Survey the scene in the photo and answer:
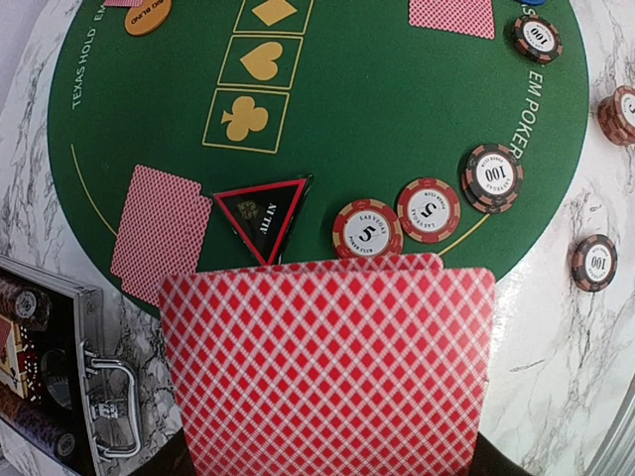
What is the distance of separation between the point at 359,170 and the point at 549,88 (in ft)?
0.506

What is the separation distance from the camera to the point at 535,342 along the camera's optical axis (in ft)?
0.643

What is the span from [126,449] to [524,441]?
0.337 meters

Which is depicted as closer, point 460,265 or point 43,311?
point 460,265

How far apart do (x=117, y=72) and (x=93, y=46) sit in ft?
0.193

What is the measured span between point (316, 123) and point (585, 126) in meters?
0.197

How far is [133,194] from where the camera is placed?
22.4 centimetres

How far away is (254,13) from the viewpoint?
20.7 centimetres

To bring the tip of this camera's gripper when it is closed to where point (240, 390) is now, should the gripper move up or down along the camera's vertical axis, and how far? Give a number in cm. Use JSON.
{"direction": "up", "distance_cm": 2.5}

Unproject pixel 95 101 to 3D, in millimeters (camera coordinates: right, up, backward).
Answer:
(-199, 125, -227)

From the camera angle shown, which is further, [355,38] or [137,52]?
[137,52]

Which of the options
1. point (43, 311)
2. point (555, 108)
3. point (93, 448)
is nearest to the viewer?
point (555, 108)

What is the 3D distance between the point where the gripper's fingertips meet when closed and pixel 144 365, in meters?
0.208

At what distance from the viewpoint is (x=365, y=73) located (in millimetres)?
200

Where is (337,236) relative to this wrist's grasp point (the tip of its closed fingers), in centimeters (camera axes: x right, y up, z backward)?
(0.7, 5.8, -10.1)

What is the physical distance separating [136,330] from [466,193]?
0.261 meters

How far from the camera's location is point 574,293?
7.50 inches

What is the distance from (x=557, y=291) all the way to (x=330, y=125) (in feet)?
0.628

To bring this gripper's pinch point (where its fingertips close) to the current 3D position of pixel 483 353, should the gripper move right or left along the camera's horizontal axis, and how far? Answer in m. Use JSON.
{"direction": "right", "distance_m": 0.028}

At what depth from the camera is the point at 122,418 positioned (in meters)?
0.239

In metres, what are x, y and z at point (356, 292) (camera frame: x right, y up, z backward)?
(0.005, -0.008, -0.055)

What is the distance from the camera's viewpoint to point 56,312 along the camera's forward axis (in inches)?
9.21

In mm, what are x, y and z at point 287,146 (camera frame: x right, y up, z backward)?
(-24, 64, -209)

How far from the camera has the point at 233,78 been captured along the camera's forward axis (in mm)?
211

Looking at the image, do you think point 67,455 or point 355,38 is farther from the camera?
point 67,455

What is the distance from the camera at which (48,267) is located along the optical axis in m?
0.244

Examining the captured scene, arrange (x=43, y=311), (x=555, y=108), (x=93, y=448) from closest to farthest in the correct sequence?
(x=555, y=108)
(x=93, y=448)
(x=43, y=311)
